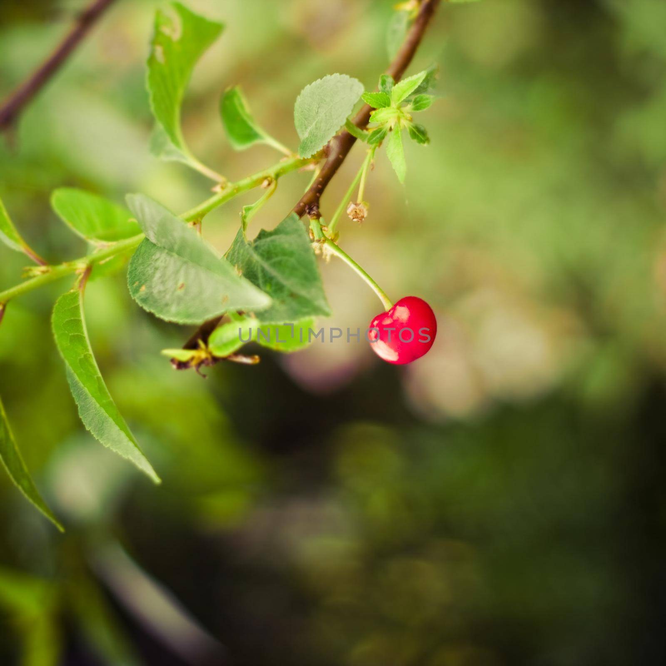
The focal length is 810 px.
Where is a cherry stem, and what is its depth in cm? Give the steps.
Pixel: (345, 200)
Opposite edges: (329, 234), (366, 158)
Span in the image = sqrt((366 - 329)^2 + (234 - 158)^2) = 85 px
True span: about 2.0 cm
Distance = focal length * true span / span in the image = 810 * 2.0 / 85 = 19.1 cm
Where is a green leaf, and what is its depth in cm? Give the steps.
Pixel: (93, 382)
Opposite edges: (56, 301), (156, 482)
Span in the image = sqrt((156 - 56)^2 + (482 - 301)^2) = 207 px
True span: about 4.7 cm
Distance = focal length * true span / span in the image = 810 * 4.7 / 207 = 18.4 cm
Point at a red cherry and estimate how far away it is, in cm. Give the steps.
Pixel: (403, 331)
Opposite edges: (376, 354), (431, 308)
Span in the image = sqrt((431 - 376)^2 + (354 - 308)^2) = 72 px
True span: about 1.8 cm
Distance = focal length * true span / span in the image = 810 * 1.8 / 72 = 20.2 cm
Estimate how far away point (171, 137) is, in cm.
22.6
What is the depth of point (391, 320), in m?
0.20
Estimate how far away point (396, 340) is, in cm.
19.6
